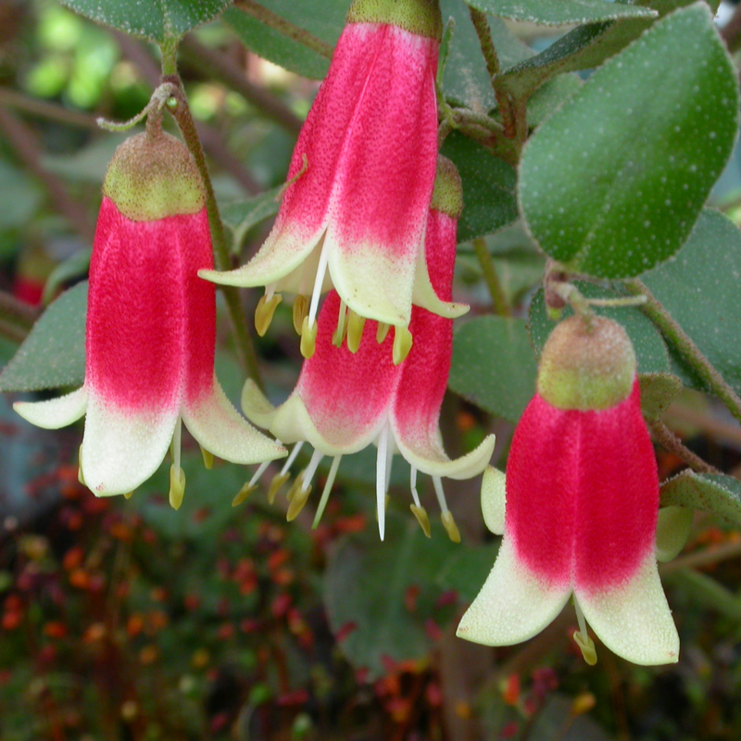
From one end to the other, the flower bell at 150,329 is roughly 3.2cm.
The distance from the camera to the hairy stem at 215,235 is 12.6cm.
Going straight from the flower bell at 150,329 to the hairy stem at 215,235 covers 1.7cm.
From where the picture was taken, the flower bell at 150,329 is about 11.2cm away.
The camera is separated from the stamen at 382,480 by 12.1cm.
